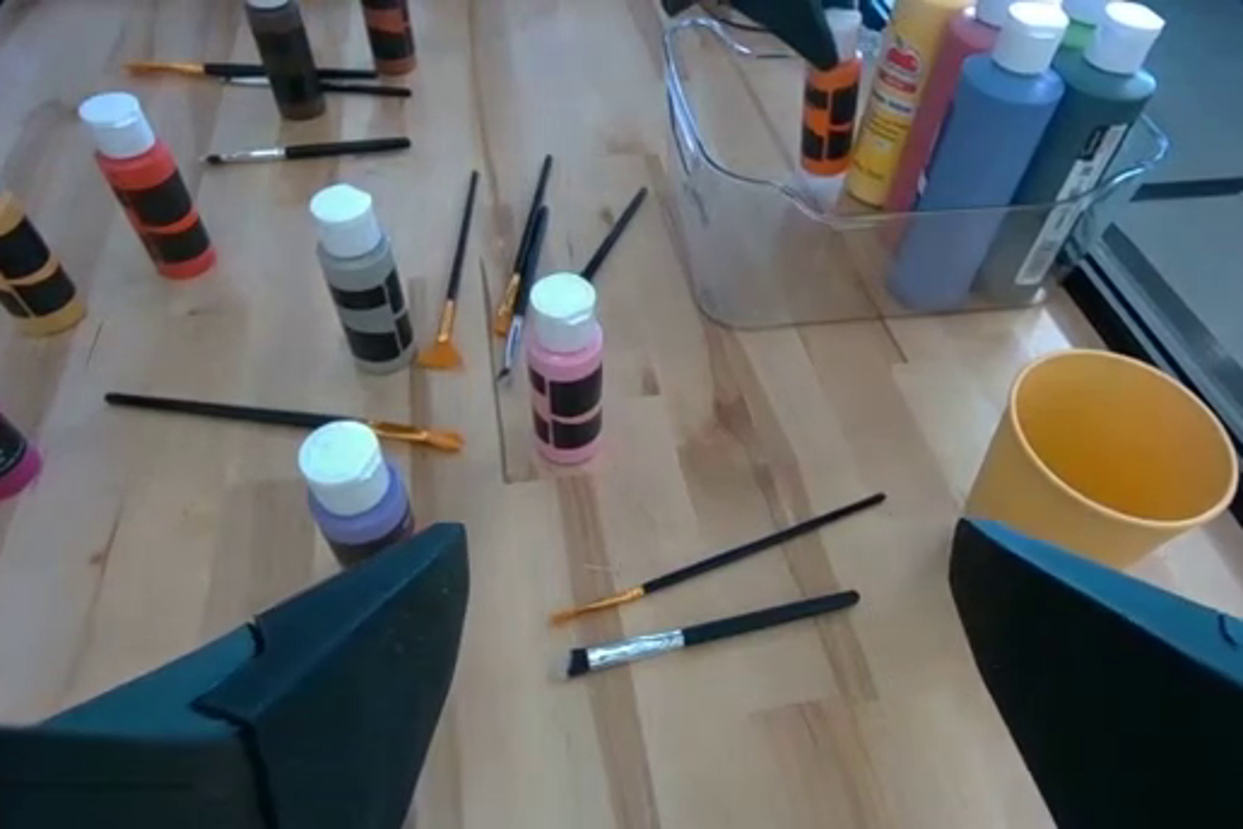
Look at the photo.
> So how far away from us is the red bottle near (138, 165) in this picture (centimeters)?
39.9 cm
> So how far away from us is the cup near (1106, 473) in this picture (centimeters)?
33.2 cm
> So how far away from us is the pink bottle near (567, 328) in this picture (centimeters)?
31.7 cm
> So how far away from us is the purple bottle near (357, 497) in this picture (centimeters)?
26.8 cm
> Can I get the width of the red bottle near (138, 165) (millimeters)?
33 mm
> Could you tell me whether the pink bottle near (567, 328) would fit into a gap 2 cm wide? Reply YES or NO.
NO
